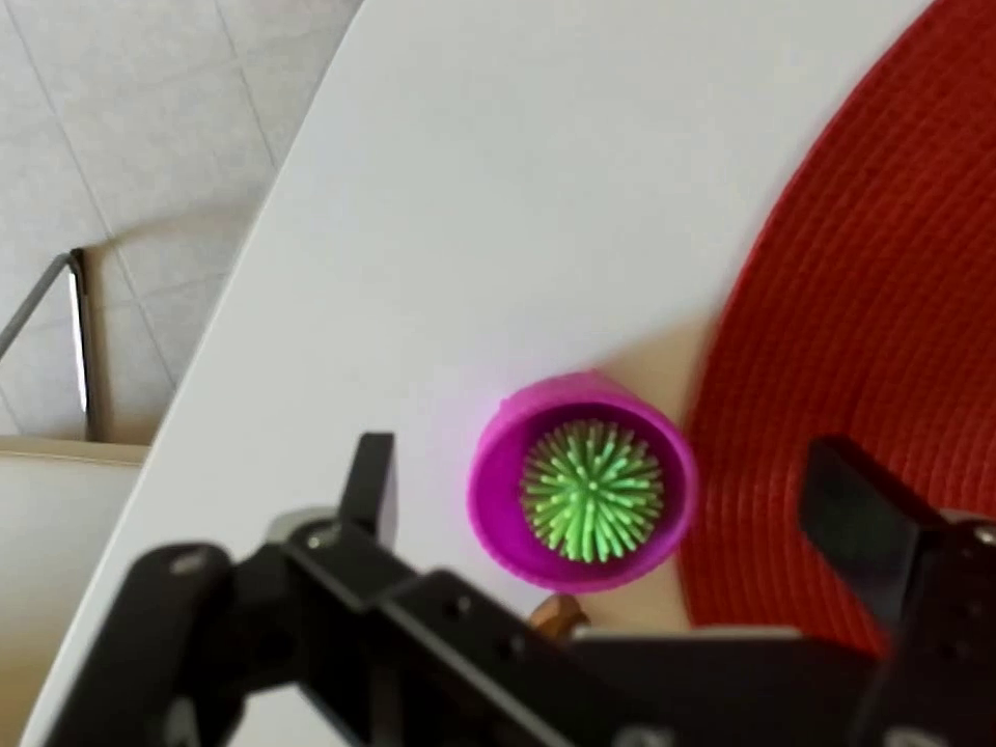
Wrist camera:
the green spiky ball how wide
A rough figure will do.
36mm
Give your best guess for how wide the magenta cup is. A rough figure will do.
59mm
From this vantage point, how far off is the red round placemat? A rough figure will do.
206mm
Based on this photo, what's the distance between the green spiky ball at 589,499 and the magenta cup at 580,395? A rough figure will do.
29mm
